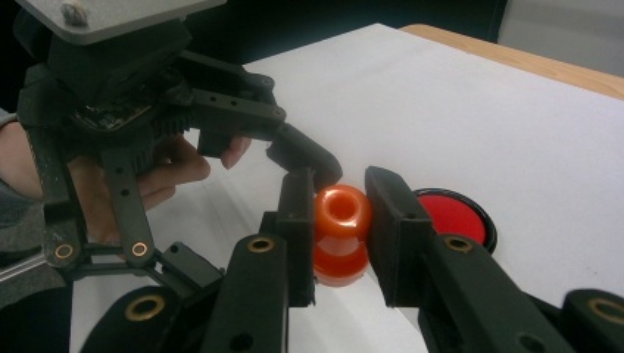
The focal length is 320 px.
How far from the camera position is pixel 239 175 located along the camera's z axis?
29.4cm

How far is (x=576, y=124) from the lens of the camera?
0.294 metres

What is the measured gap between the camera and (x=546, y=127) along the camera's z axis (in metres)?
0.296

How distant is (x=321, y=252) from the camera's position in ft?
0.305

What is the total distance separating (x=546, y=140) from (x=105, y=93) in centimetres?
33.0

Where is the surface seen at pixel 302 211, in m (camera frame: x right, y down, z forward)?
(-0.002, 0.008, 0.077)

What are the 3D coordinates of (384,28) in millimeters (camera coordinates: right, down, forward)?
(125, -252, 544)

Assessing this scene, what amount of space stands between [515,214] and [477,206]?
0.034 metres

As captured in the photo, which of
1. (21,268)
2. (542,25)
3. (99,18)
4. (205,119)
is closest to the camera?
(99,18)

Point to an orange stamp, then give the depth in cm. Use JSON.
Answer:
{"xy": [342, 233], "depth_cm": 8.9}

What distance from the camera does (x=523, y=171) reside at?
0.257 metres

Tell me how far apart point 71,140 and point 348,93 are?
30.9 centimetres

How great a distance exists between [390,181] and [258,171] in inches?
8.48

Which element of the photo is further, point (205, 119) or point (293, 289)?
point (205, 119)

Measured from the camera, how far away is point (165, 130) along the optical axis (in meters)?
0.150

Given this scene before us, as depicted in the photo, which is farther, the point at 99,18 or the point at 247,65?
the point at 247,65

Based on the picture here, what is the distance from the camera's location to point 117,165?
4.87 inches

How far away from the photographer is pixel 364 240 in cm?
9.4
